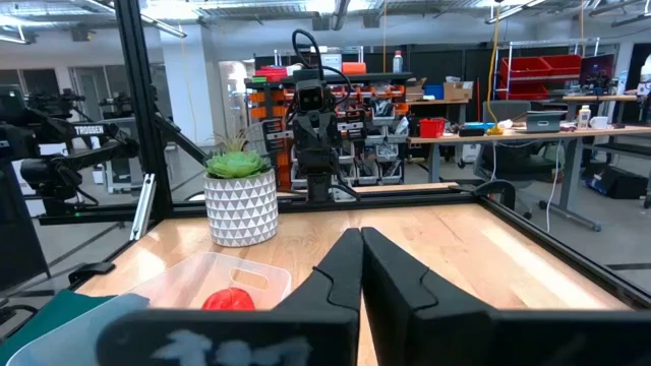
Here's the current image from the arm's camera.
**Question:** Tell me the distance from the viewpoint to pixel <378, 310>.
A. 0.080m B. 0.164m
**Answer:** A

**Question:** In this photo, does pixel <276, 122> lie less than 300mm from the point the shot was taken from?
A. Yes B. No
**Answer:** B

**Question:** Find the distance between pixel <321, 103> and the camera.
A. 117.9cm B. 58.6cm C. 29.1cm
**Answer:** B

